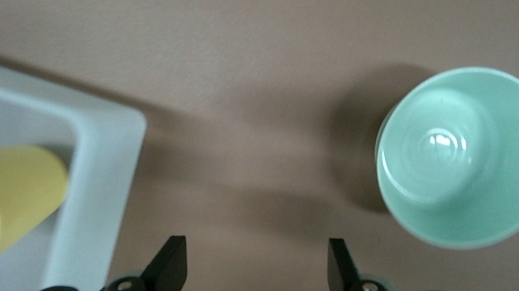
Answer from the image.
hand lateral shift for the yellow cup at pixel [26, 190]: Left by 152 millimeters.
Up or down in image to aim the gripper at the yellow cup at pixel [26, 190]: Up.
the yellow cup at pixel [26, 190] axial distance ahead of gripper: 50 millimeters.
